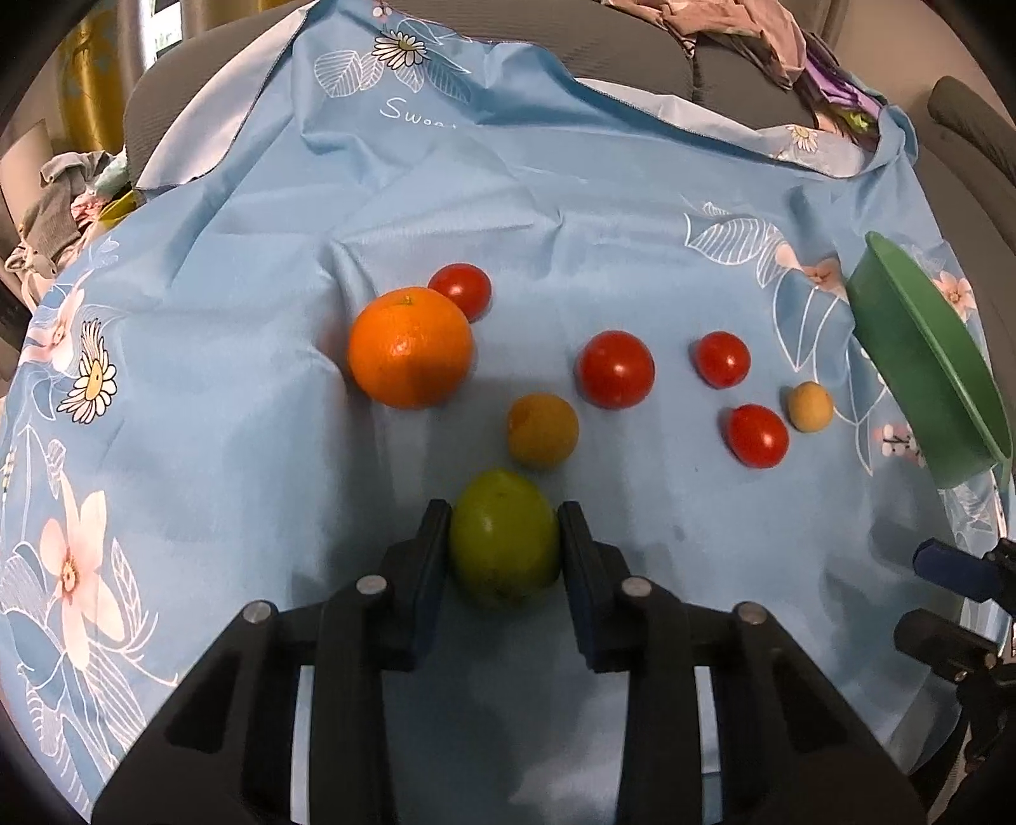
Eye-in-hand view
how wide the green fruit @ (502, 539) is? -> Around 2.9 cm
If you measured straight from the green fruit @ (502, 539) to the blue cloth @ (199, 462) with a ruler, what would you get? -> Around 12.1 cm
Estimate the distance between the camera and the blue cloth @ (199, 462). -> Around 11.5 cm
